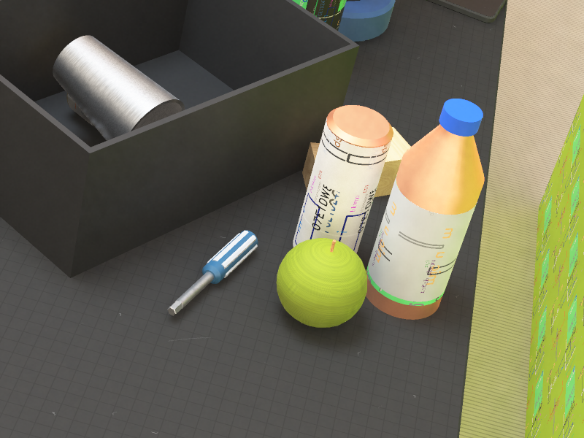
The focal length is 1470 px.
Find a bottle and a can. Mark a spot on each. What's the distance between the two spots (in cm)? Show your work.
Bottle: at (427, 216), depth ≈ 110.4 cm
Can: at (344, 176), depth ≈ 112.9 cm
Difference across the image ≈ 6.9 cm
Depth difference = 112.9 - 110.4 = 2.5 cm
Distance = sqrt(difference across the image^2 + depth difference^2) = sqrt(6.9^2 + 2.5^2) = 7.3 cm
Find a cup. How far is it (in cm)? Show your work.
Position in the image: (111, 88)
Opposite edges: (92, 122), (133, 66)
Span in the image = sqrt((133 - 92)^2 + (122 - 66)^2) = 69 px
Physical span ≈ 5.5 cm
Distance from the camera = focal length * physical span / span in the image = 1470 * 5.5 / 69 = 117.2 cm
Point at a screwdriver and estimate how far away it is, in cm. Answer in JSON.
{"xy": [219, 266], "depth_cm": 114.2}
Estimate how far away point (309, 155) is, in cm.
127.1
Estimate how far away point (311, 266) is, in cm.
109.9
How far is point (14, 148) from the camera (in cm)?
111.3
